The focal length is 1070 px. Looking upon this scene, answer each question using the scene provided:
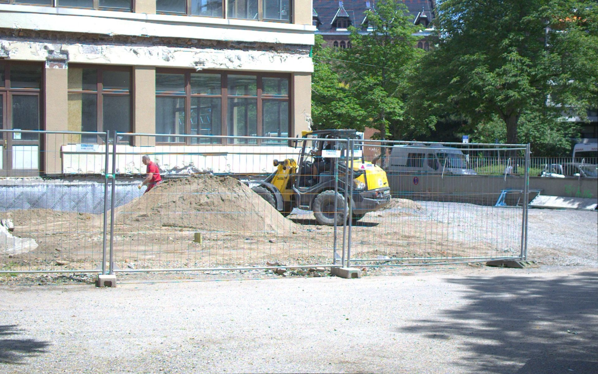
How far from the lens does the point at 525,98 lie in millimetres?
44664

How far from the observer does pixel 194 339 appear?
9846 millimetres

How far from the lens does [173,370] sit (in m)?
8.36

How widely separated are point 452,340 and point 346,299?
3385 millimetres

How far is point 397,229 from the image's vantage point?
87.5 ft

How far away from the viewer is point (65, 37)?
109ft

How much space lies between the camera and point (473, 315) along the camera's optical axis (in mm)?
11600

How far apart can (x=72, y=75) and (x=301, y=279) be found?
1972cm

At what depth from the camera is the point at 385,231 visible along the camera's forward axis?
83.3ft

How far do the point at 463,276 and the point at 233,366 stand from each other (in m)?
7.92

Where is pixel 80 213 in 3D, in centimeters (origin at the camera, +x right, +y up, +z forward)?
(-564, -80, 2777)

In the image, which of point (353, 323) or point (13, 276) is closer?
point (353, 323)

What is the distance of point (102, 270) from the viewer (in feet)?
51.1

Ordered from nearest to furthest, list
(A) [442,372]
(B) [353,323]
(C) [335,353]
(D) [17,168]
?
(A) [442,372]
(C) [335,353]
(B) [353,323]
(D) [17,168]

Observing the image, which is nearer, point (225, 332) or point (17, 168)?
point (225, 332)

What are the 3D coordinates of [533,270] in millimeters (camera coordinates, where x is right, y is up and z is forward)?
(3768, -1388, 16996)

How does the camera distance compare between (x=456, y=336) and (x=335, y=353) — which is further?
(x=456, y=336)

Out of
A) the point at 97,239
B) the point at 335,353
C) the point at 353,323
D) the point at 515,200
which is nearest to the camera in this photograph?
the point at 335,353

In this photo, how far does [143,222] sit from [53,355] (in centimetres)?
1620

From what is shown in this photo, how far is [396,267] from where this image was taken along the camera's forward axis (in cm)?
1687

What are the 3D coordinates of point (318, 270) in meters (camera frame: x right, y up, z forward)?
(0.32, -1.30, 16.02)

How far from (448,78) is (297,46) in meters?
14.0

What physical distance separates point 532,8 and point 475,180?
29.3 ft
